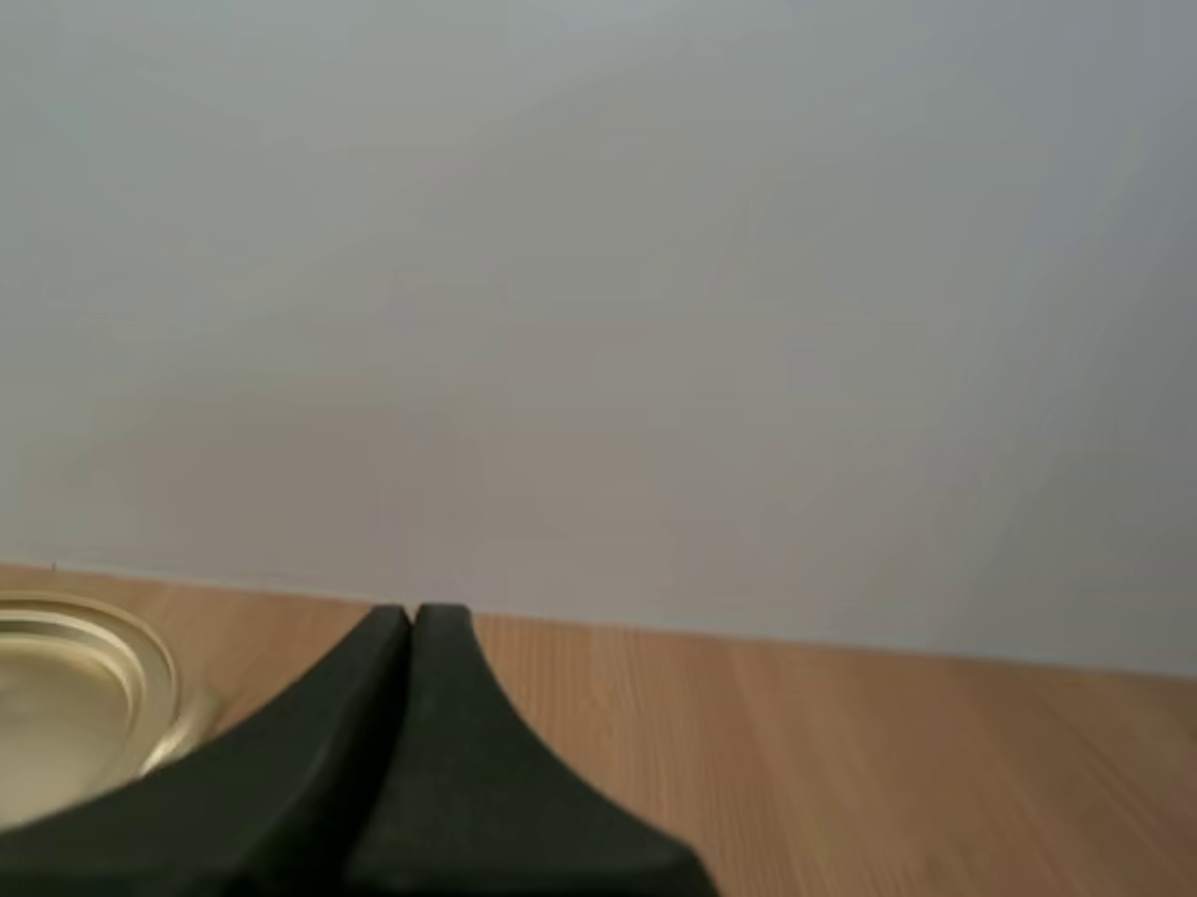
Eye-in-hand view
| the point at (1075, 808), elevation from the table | 0.0 centimeters |
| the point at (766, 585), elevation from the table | 3.5 centimeters |
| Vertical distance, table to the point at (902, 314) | 20.2 centimeters |
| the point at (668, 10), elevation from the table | 34.1 centimeters |
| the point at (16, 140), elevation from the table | 25.9 centimeters |
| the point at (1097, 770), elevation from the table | 0.0 centimeters |
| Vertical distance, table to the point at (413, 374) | 14.7 centimeters |
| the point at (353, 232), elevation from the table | 22.3 centimeters |
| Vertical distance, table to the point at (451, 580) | 1.9 centimeters |
